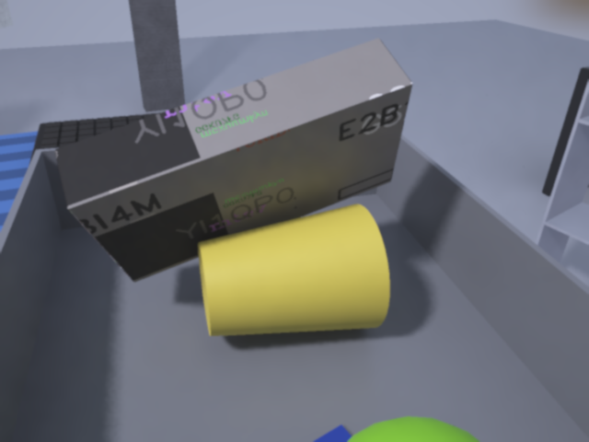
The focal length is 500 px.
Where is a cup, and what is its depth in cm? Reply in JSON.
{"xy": [297, 275], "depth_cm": 27.7}
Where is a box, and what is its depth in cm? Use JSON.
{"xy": [238, 158], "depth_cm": 25.3}
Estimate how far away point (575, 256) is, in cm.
158.0
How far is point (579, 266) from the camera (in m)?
1.533
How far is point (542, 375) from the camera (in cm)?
29.1
